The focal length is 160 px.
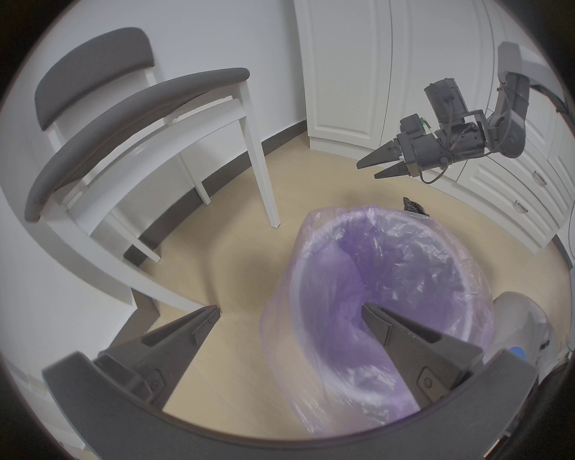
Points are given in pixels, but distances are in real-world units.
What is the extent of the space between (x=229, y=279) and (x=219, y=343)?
0.586 ft

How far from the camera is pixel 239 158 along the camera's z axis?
0.743 m

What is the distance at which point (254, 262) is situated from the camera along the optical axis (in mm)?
456

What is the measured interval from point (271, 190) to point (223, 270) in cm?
27.8

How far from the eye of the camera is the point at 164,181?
1.606 ft

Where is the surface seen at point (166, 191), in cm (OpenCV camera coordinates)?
(-47.9, -15.8, 50.9)

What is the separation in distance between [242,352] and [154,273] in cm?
44.6

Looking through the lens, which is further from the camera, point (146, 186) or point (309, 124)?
point (309, 124)

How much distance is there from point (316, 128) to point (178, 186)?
732 millimetres

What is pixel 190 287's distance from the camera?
42.3 centimetres

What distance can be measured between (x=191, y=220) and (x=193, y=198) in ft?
0.327

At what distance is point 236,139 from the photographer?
2.229 feet

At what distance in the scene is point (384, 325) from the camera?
6.4cm

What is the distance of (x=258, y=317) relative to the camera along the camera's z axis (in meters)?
0.354

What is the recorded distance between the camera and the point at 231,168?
0.727m

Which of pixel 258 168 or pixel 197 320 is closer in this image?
pixel 197 320

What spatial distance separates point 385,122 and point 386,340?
0.783 m

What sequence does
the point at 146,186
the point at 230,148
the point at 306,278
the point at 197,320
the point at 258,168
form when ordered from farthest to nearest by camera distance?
the point at 230,148 → the point at 146,186 → the point at 258,168 → the point at 306,278 → the point at 197,320

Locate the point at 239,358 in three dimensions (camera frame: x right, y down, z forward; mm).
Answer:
(-113, 304, 294)

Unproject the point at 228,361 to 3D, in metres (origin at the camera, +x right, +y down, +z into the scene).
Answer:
(-0.139, 0.313, 0.290)

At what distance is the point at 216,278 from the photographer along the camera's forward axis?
1.429 ft

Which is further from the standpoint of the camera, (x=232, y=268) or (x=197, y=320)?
(x=232, y=268)

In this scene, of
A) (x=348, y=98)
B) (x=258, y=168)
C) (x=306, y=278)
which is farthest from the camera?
(x=348, y=98)
